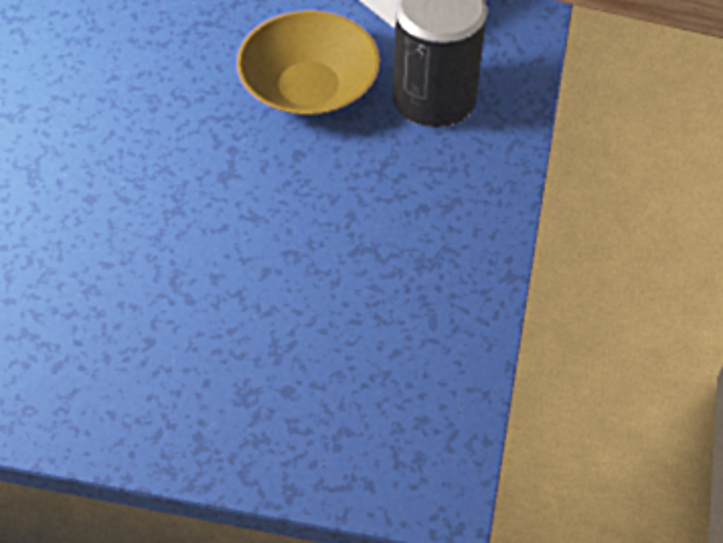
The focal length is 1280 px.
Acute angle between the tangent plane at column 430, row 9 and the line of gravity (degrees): 90 degrees
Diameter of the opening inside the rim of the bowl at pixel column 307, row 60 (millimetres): 118 mm
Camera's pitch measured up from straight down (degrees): 36 degrees
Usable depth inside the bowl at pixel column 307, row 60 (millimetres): 29 mm
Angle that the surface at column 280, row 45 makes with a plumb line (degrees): 51 degrees
